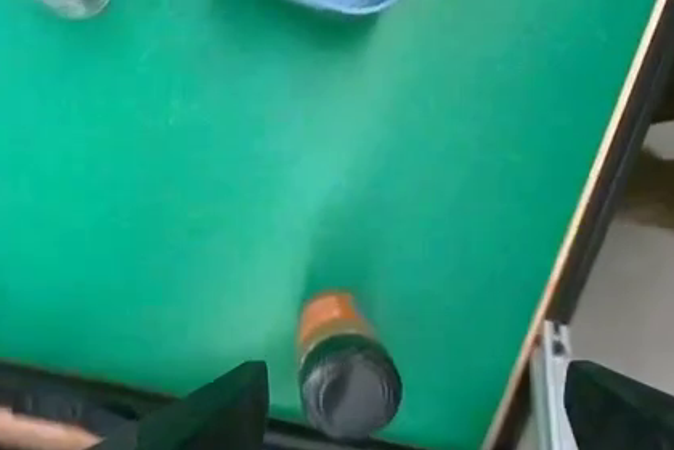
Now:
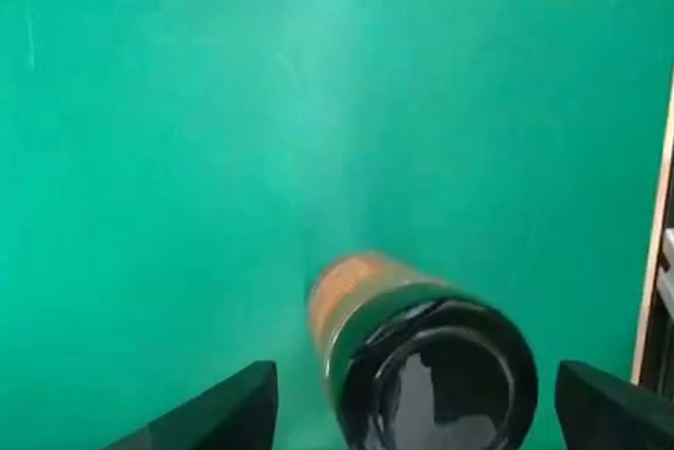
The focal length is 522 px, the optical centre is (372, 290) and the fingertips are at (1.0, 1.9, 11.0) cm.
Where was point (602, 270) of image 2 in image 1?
[496, 337]
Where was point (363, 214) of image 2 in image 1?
[349, 266]
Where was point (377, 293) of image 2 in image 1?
[336, 333]
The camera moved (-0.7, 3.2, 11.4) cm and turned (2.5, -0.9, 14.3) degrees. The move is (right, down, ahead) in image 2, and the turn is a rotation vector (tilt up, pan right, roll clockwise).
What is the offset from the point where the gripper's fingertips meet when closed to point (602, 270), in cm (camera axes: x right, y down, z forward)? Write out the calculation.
Match in image 1: (496, 337)
Lens distortion: small
Without the rotation = (496, 337) rotated by (-2.5, 0.9, -14.3) degrees = (516, 327)
Shift in x = 516 − 602 = -86 px
Pixels from centre = 516 − 372 = 144 px
Depth = (focal length × move right − pixels from centre × move ahead) / shift = (522 × (-0.7) − 144 × 11.4) / (-86) = (-365.4 − 1641.6) / (-86) = -2007 / (-86) = 23.3 cm
Right of the camera = (x − centre x) × depth / focal length = (602 − 372) × 23.3 / 522 = 10.3 cm
Down from the camera = (y − centre y) × depth / focal length = (270 − 290) × 23.3 / 522 = -0.9 cm
From the fingertips = (right, down, depth) − fingertips = (10.3, -0.9, 23.3) − (1.0, 1.9, 11.0) = (9.3, -2.8, 12.3) cm
If I closed now, would that point be between the fingertips? no
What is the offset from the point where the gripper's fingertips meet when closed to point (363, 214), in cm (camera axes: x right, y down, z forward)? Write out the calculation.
Match in image 1: (349, 266)
Lens distortion: small
Without the rotation = (349, 266) rotated by (-2.5, 0.9, -14.3) degrees = (355, 294)
Shift in y = 294 − 214 = 80 px
Pixels from centre = 294 − 290 = 4 px
Depth = (focal length × move down − pixels from centre × move ahead) / shift = (522 × 3.2 − 4 × 11.4) / 80 = (1670.4 − 45.6) / 80 = 1624.8 / 80 = 20.3 cm
Right of the camera = (x − centre x) × depth / focal length = (363 − 372) × 20.3 / 522 = -0.4 cm
Down from the camera = (y − centre y) × depth / focal length = (214 − 290) × 20.3 / 522 = -3.0 cm
From the fingertips = (right, down, depth) − fingertips = (-0.4, -3.0, 20.3) − (1.0, 1.9, 11.0) = (-1.4, -4.9, 9.3) cm
If I closed now, would that point be between the fingertips? no
